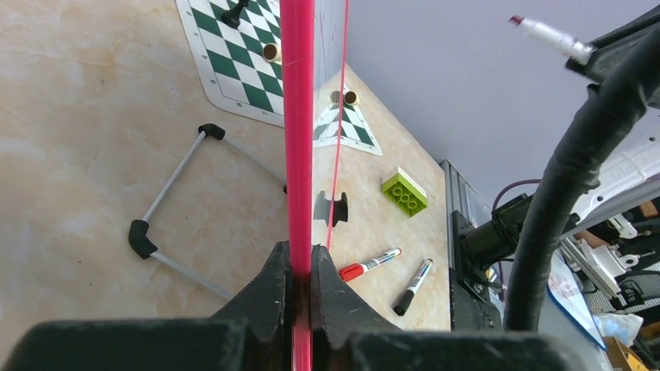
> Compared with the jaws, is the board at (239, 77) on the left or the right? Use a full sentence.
Relative to the gripper, the board at (239, 77) is on the left.
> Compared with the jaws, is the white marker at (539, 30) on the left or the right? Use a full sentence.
Relative to the gripper, the white marker at (539, 30) is on the right.
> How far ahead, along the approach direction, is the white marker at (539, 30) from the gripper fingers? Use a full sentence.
Only counting the approach direction, the white marker at (539, 30) is forward of the fingertip plane by 146 millimetres.
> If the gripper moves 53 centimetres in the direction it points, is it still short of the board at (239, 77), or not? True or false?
False.
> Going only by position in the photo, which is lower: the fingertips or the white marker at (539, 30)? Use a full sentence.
In the photo, the fingertips appear lower than the white marker at (539, 30).
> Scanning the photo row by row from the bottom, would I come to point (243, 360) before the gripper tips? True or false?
True.
